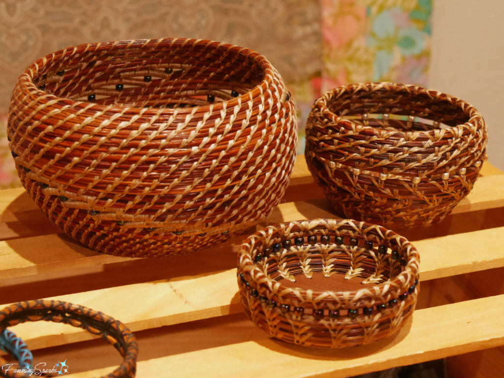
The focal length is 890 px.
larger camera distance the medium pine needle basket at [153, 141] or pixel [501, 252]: pixel [501, 252]
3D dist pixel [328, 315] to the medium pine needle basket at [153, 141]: 18.2 cm
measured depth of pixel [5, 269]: 75.6 cm
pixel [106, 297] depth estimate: 73.4 cm
